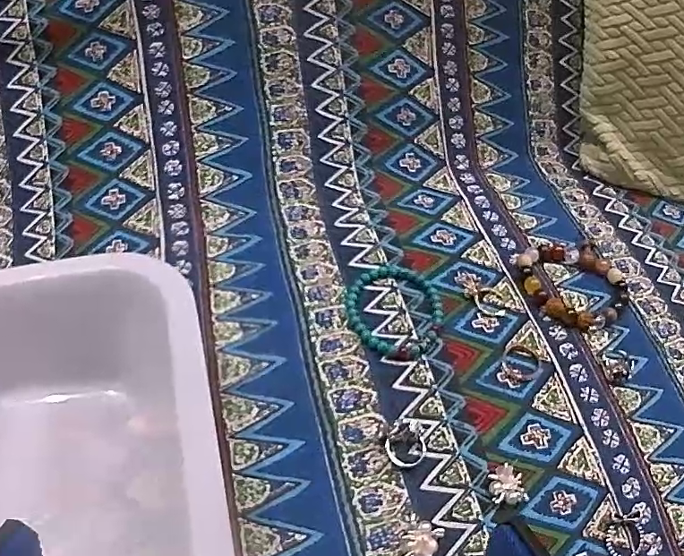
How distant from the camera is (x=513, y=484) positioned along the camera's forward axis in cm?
22.5

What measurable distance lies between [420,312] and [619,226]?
0.589 feet

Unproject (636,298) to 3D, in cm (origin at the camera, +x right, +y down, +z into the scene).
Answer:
(18.7, 0.6, 31.3)

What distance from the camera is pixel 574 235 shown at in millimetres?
352

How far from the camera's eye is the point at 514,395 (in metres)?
0.27

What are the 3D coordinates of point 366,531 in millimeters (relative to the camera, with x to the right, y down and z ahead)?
(13, 106, 216)

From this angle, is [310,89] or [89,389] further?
[310,89]

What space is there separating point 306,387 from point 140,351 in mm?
84

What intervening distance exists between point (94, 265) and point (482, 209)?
0.25 meters

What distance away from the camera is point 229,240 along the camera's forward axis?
33.8 centimetres

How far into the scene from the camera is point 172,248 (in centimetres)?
32.9

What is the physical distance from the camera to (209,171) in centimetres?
35.0

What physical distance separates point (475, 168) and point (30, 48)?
320mm

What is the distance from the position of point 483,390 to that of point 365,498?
8.3 cm

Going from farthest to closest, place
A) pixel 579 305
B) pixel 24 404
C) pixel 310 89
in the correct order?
pixel 310 89
pixel 579 305
pixel 24 404

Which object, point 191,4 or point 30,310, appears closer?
point 30,310

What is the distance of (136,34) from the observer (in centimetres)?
32.2

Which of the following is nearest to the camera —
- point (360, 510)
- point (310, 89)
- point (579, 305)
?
point (360, 510)

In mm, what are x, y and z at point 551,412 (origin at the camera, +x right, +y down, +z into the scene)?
(107, 63, 258)

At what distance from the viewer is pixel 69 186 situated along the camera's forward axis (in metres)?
0.33

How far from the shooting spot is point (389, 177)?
37.9cm

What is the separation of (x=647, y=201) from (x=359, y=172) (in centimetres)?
23.0

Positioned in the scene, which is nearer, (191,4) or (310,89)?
(191,4)
